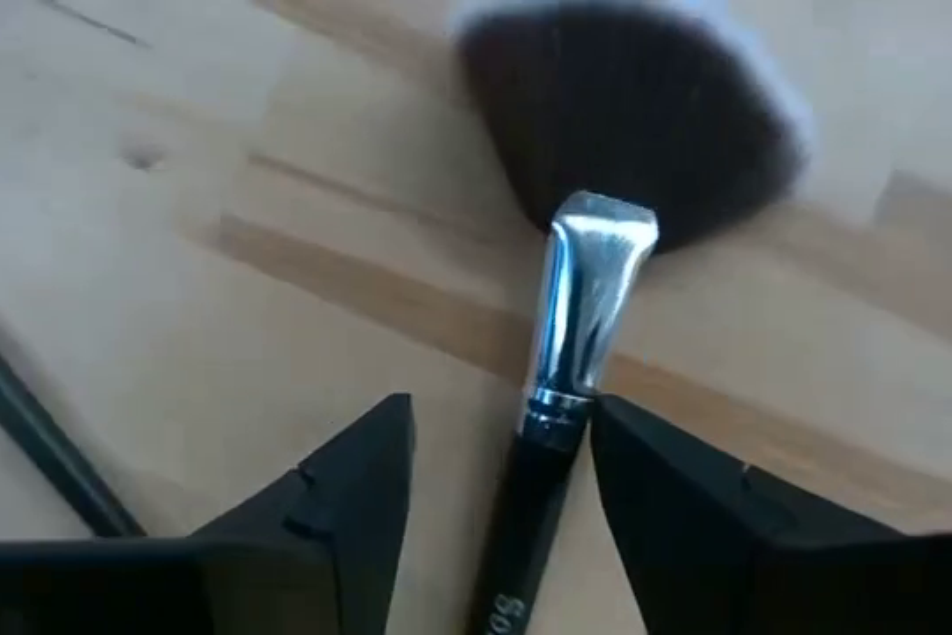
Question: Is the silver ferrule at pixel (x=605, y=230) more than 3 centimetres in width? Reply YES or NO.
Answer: NO

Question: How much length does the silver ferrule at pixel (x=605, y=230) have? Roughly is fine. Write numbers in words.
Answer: four centimetres

